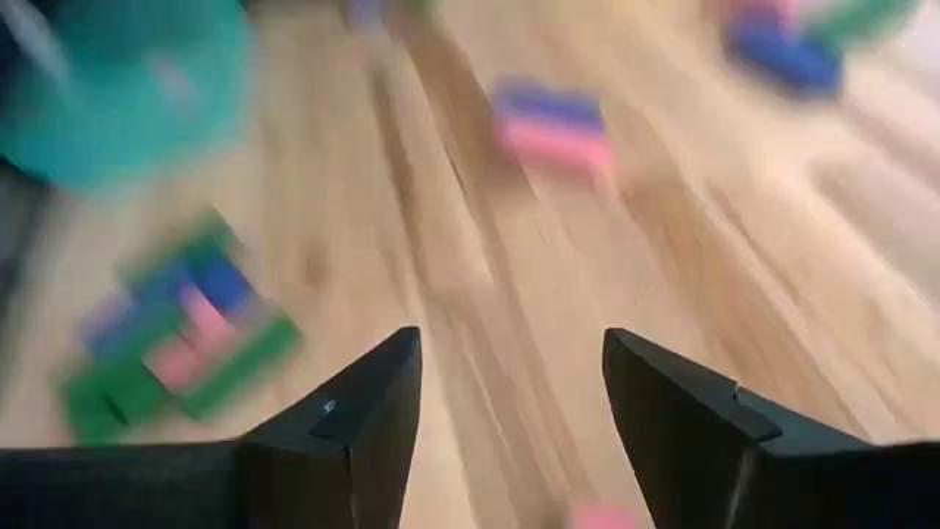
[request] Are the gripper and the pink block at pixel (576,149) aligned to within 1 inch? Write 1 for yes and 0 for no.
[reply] 0
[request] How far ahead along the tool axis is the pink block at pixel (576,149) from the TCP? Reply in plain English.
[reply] 8.2 inches from the fingertips.
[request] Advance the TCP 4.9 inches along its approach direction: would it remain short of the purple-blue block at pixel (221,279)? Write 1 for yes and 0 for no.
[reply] 1
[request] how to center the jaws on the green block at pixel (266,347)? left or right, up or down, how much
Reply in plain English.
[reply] Needs 5.6 inches left and 3.7 inches down to point at the green block at pixel (266,347).
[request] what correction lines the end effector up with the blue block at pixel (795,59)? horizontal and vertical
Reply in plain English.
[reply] Roughly 7.2 inches right and 2.8 inches up.
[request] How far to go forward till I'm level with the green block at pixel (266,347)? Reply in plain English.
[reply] Roughly 6.2 inches.
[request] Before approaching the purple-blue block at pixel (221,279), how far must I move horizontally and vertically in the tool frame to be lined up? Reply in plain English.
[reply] The sideways and vertical offset from the gripper's axis to the purple-blue block at pixel (221,279) is 7.2 inches left and 2.5 inches down.
